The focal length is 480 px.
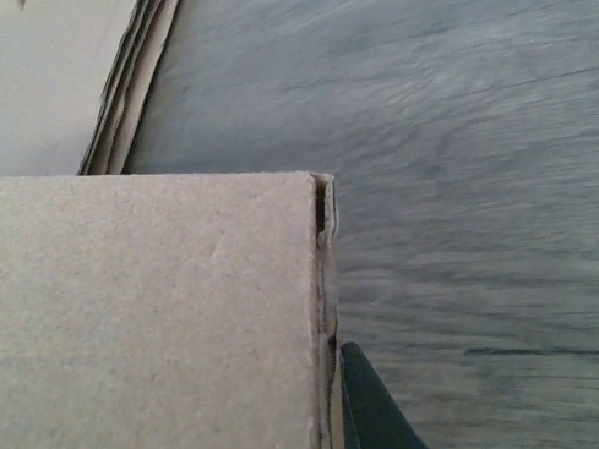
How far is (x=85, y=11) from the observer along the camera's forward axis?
427 mm

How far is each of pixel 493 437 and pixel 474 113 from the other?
0.420 feet

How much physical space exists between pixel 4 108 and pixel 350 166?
35.8 centimetres

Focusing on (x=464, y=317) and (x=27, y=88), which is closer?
(x=464, y=317)

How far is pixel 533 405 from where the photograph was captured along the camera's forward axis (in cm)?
15.2

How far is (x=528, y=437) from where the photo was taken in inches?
5.89

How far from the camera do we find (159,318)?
0.208 feet

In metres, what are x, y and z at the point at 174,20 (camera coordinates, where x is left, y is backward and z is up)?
(0.097, -0.364, 0.159)

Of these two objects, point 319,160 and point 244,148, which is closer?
point 319,160

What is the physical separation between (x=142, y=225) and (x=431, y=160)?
157 mm

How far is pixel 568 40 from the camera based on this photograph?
197 millimetres

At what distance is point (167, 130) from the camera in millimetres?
307

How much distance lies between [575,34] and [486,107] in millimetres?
48

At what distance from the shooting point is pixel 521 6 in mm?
216

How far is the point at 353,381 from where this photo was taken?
7.5cm

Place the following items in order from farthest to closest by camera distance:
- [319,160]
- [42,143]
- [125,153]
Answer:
1. [42,143]
2. [125,153]
3. [319,160]

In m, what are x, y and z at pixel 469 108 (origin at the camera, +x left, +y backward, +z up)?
(-0.075, -0.207, 0.051)

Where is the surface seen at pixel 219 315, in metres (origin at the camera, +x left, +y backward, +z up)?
(0.010, -0.063, -0.012)

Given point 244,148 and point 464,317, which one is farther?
point 244,148

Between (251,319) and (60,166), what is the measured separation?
0.299m

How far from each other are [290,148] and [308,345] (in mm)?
197

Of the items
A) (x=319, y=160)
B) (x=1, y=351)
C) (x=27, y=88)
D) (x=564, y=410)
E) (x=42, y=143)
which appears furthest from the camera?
(x=27, y=88)

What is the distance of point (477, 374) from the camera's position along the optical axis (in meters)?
0.164
